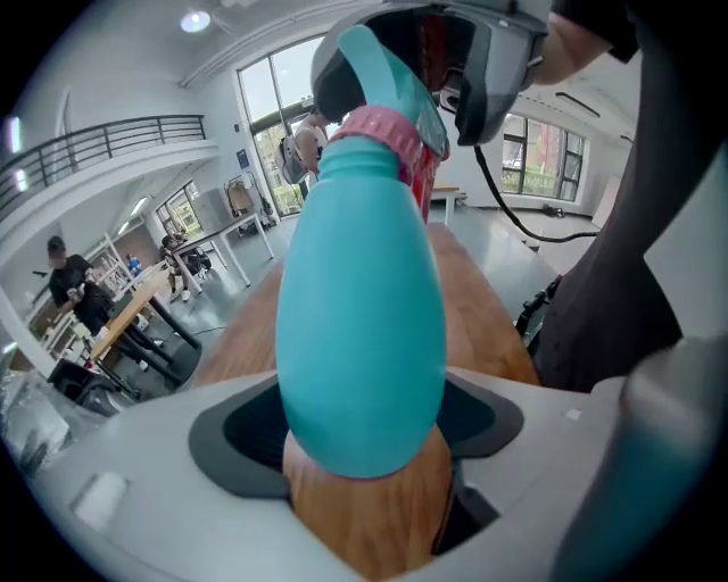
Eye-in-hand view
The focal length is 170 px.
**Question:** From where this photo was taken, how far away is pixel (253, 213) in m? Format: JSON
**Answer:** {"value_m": 2.0}

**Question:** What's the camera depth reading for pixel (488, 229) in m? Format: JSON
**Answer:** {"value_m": 2.4}

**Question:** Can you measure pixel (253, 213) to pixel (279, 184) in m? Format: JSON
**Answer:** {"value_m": 2.4}

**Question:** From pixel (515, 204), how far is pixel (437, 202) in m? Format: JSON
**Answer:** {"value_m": 2.1}

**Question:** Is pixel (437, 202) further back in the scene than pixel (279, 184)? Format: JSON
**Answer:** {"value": false}

